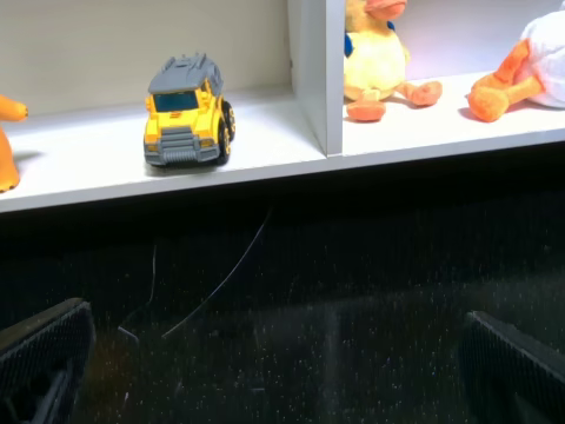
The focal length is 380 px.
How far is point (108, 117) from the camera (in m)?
0.420
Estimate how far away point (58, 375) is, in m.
0.087
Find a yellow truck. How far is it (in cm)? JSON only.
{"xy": [188, 134], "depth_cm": 27.7}
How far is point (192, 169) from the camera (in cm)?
29.9
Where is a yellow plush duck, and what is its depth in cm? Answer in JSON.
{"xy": [377, 57], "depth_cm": 33.9}
